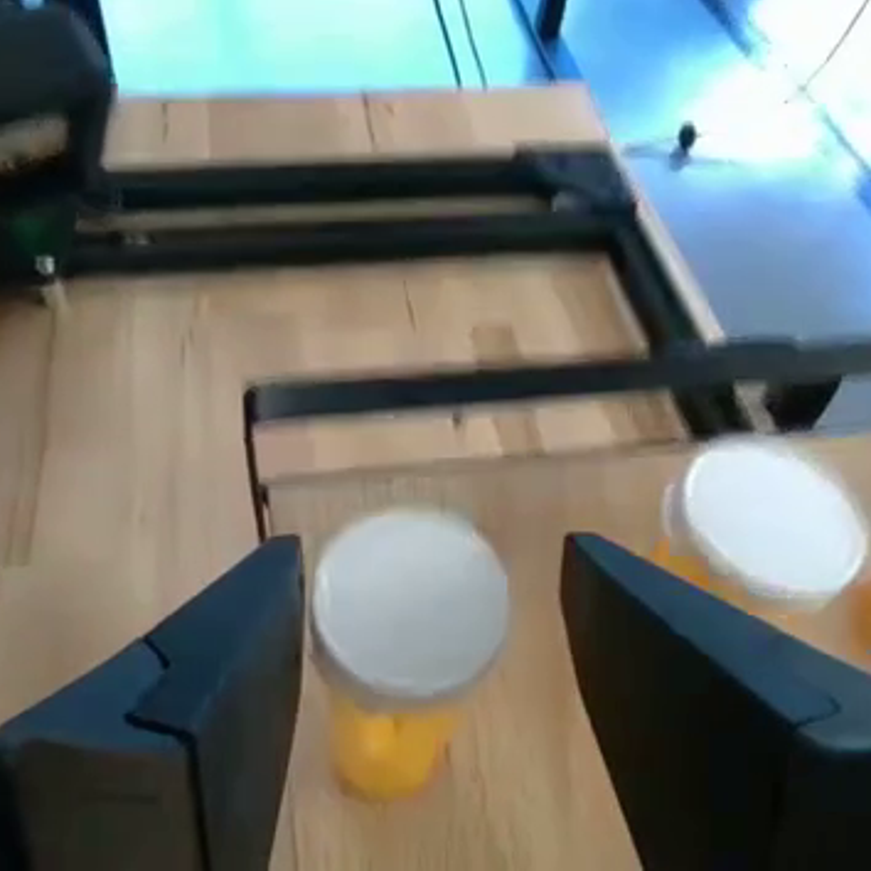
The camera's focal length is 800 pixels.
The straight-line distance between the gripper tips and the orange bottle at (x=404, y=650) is 0.015 metres.
